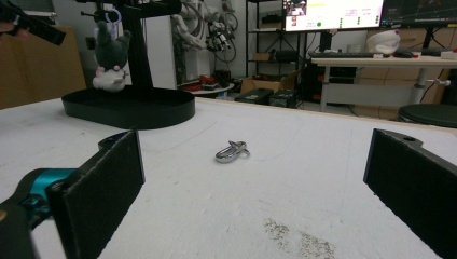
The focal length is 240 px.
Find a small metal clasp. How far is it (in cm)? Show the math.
Position in the image: (232, 151)
Edges: (216, 155), (246, 146)
Size in the image = √((246 - 216)² + (155 - 146)²) = 31 px
Actual size ≈ 3.9 cm
Distance = focal length × actual size / size in the image = 240 × 3.9 / 31 = 30.2 cm
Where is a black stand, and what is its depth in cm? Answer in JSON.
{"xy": [140, 49], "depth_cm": 48.7}
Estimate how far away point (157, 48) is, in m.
2.345
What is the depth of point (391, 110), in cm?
204.3
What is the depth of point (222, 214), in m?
0.190
